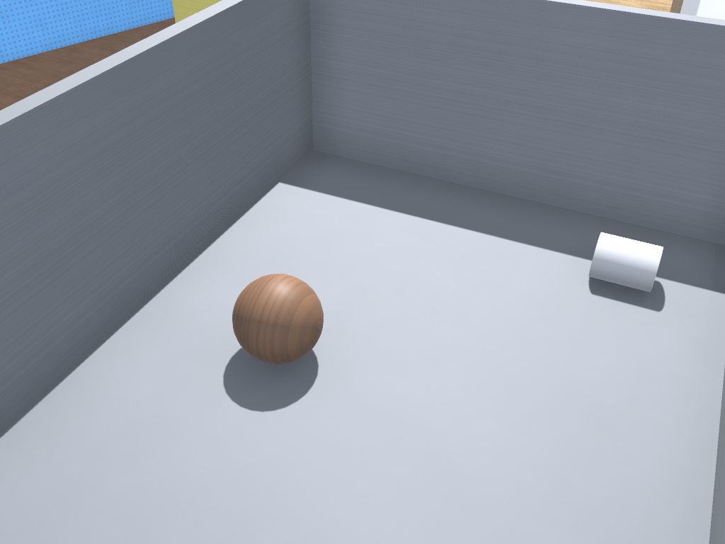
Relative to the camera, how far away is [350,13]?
61.9 cm

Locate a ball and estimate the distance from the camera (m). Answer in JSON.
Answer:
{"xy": [277, 319], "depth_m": 0.441}

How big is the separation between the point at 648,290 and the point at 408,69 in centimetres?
26.2

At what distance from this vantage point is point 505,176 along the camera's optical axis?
25.28 inches

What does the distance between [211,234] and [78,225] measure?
148 mm

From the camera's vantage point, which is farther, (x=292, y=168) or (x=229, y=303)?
(x=292, y=168)

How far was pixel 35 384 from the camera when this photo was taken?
443mm

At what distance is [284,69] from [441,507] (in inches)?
15.12

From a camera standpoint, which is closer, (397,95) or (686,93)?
(686,93)

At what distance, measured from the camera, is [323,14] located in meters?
0.63

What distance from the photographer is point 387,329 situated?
1.662 ft

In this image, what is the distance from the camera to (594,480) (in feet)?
1.34

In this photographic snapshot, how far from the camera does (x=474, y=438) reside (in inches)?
16.96

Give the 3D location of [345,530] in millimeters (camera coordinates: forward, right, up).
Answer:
(381, -9, -131)

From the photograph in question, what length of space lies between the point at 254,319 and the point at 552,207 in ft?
1.01

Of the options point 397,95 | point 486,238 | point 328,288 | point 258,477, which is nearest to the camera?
point 258,477

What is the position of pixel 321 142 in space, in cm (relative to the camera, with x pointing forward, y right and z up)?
(70.3, -3.9, 12.1)

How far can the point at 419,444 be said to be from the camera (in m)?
0.43
